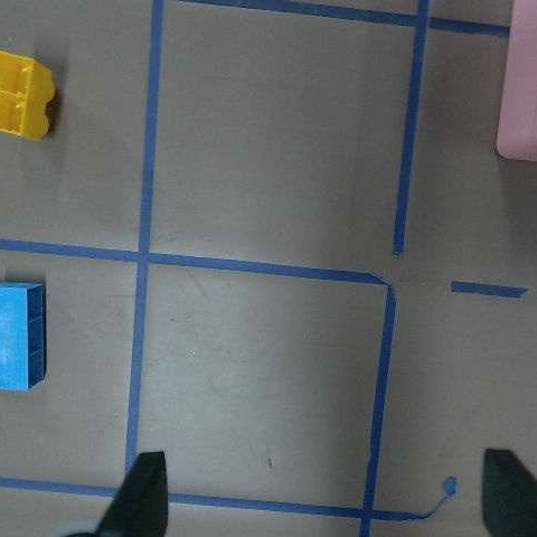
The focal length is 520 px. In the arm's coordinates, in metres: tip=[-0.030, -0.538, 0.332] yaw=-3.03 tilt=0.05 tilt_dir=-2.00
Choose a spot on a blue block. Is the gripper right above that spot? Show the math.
Blue block: at (9, 335)
Going straight down, the gripper lands at: (293, 305)
Error right in the image: about -0.256 m
Error up in the image: about -0.016 m
Image right, in the arm's axes = (cos(yaw), sin(yaw)) = (cos(-3.03), sin(-3.03)) = (-0.994, -0.111)
Image up, in the arm's axes = (-sin(yaw), cos(yaw)) = (0.111, -0.994)
Move = error right * image right + error up * image up = -0.256 * (-0.994, -0.111) + (-0.016) * (0.111, -0.994) = (0.253, 0.044) m
New position = tip + move = (-0.030, -0.538) + (0.253, 0.044) = (0.223, -0.494) m
Length of the move = sqrt(0.253^2 + 0.044^2) = 0.257 m
Lined up (within 0.02 m)? 0.257 >= 0.02, so no
